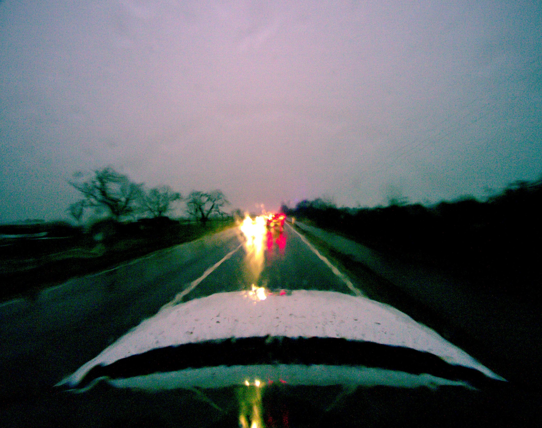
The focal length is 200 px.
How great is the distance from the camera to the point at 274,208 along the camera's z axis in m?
19.0

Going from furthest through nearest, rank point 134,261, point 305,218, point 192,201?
point 305,218 → point 192,201 → point 134,261

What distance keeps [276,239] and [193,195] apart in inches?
1216

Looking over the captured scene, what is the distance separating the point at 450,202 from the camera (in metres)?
26.6

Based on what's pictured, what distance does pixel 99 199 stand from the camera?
94.3 ft

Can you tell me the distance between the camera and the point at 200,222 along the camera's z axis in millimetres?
24888

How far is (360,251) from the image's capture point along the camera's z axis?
8.79 meters

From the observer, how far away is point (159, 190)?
40.8 metres

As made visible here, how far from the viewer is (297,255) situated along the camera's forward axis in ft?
23.9

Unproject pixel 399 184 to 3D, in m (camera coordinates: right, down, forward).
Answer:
(7.47, -1.70, 12.17)

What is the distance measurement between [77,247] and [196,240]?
44.7 ft

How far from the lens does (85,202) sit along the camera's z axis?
96.1ft

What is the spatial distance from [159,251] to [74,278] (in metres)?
4.13

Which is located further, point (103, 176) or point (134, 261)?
point (103, 176)

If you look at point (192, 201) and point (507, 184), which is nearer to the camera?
point (507, 184)

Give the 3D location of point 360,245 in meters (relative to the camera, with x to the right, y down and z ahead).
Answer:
(4.41, 1.68, 10.47)

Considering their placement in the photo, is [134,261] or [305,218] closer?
[134,261]

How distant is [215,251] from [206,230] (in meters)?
19.4

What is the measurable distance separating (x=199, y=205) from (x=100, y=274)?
37192 millimetres

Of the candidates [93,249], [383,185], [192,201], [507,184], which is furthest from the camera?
[192,201]

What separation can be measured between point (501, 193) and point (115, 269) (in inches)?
1403

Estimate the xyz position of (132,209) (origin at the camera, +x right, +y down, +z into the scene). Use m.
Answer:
(-21.56, -0.48, 30.63)

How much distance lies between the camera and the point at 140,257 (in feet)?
28.8
